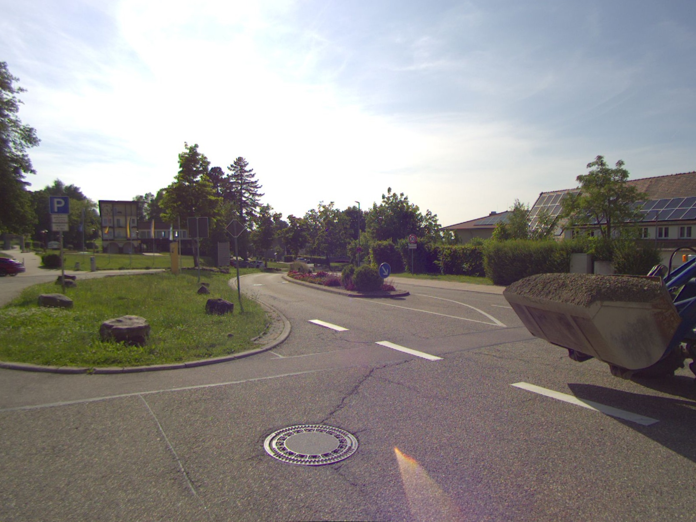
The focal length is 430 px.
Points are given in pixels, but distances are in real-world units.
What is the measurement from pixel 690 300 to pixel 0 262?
3990cm

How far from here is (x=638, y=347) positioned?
421 cm

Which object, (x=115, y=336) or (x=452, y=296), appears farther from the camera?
(x=452, y=296)

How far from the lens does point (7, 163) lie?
1519 inches

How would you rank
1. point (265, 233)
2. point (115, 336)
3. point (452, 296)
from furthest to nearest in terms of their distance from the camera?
point (265, 233), point (452, 296), point (115, 336)

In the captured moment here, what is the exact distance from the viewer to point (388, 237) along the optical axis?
4068cm

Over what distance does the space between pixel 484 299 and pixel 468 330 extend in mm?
6484

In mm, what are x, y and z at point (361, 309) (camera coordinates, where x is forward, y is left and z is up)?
(12292, -385, -1322)

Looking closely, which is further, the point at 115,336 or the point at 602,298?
the point at 115,336

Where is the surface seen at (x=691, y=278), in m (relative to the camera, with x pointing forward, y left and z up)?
(5.16, -4.07, -0.20)

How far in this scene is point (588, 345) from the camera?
16.0 feet

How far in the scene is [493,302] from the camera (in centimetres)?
1409

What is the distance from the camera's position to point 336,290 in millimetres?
17896

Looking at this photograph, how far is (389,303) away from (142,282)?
9.03 m

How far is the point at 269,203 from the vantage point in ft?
202

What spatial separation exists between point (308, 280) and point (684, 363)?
1835 cm

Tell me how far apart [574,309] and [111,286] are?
13289 mm

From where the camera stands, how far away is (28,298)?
9.72 meters

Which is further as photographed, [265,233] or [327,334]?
[265,233]

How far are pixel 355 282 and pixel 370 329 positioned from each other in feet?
29.0

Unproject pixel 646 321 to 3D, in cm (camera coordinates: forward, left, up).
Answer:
(426, -292, -57)

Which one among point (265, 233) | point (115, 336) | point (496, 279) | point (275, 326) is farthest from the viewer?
point (265, 233)

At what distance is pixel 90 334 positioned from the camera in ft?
21.5
